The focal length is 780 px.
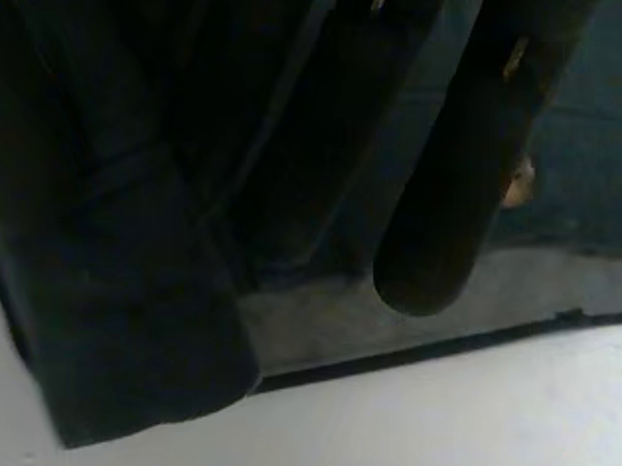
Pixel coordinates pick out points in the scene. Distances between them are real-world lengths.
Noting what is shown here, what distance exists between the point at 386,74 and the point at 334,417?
8.2 cm

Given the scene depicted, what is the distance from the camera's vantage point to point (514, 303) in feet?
0.680

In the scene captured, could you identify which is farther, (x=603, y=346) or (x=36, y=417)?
(x=603, y=346)

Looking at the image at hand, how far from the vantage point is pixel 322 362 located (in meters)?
0.178

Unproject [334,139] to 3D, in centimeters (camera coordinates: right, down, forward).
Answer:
(0.3, -1.5, 13.0)

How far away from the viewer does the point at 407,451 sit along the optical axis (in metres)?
0.181

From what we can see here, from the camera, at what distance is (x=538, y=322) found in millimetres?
210

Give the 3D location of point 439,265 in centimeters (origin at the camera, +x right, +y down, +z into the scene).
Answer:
(2.0, 0.5, 12.8)

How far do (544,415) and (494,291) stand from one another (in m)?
0.033

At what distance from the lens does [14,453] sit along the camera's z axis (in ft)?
0.470

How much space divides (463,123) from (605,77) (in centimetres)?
13.3

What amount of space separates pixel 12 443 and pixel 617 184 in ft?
0.563

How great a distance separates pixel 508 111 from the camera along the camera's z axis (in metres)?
0.125

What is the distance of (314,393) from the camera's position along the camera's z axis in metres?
0.175

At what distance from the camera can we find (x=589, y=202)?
22.2cm

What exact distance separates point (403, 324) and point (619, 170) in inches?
3.24

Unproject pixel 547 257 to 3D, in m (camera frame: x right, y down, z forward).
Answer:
(0.060, 0.007, 0.213)

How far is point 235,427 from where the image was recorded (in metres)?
0.165
